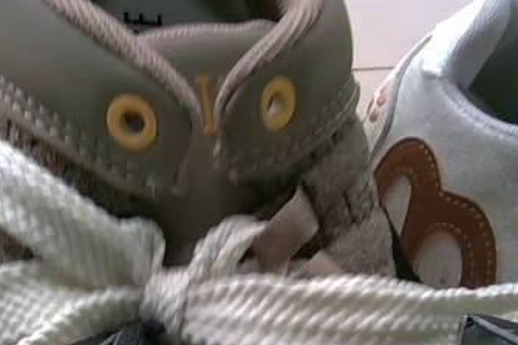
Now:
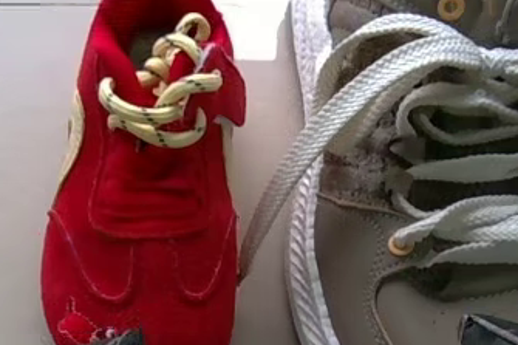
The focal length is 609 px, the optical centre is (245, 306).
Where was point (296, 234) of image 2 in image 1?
out of view
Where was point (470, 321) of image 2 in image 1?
on the gripper
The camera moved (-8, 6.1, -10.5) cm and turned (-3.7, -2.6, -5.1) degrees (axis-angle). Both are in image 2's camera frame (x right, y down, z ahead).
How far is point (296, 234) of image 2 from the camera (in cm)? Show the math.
In image 1: out of view, so can't triangulate
Depth by eye ≈ 22.0 cm
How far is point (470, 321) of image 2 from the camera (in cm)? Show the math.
In image 1: it moves with the camera, so can't triangulate
Depth by eye ≈ 10.1 cm
